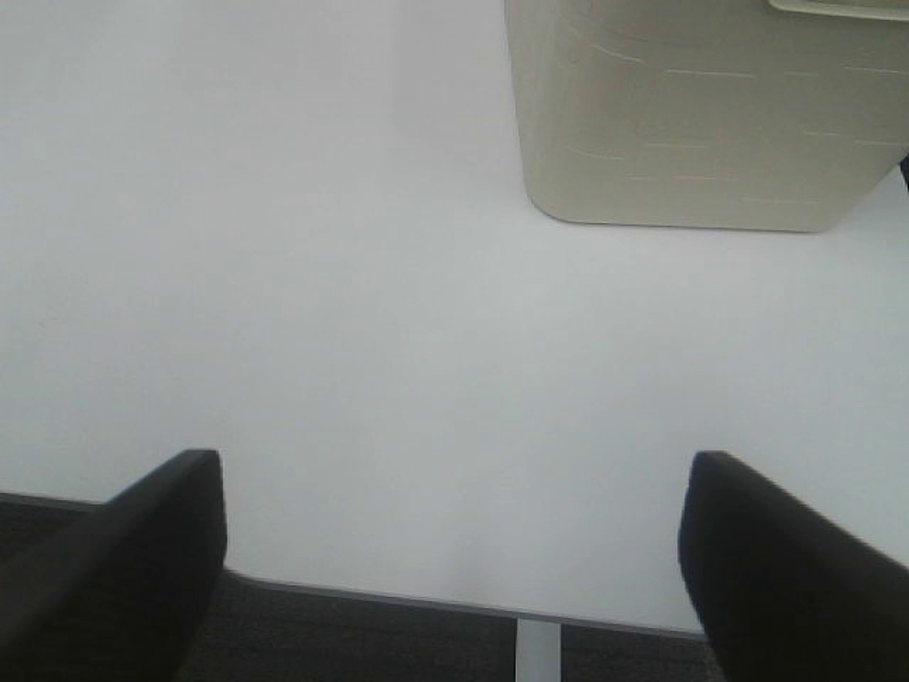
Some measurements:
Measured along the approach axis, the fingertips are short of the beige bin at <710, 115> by 11 inches.
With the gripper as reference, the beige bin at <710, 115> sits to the right.
